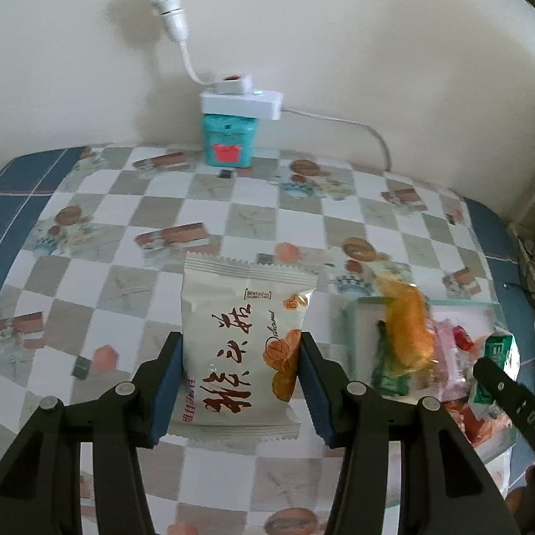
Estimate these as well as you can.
the depth move for the teal box located at x=230, y=136 to reach the white snack bag located at x=242, y=312, relative to the camera, is closer
Toward the teal box located at x=230, y=136, the white snack bag located at x=242, y=312 must move in the image in this vertical direction: up.
